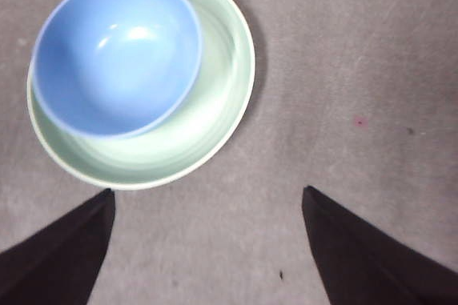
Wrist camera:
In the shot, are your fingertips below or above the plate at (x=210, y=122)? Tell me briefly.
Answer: The fingertips appear below the plate at (x=210, y=122) in the shot.
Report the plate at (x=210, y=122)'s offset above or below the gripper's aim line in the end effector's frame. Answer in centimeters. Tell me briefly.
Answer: Move 4.8 centimeters down.
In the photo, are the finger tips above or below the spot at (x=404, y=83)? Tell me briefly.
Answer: In the photo, the finger tips are below the spot at (x=404, y=83).
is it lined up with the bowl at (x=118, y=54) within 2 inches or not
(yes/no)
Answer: No.
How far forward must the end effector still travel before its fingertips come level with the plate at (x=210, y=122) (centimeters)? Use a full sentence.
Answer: In the gripper's forward direction, the gap from the tips to the plate at (x=210, y=122) measures 18.1 centimeters.
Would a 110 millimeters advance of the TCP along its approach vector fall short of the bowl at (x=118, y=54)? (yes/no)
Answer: Yes.
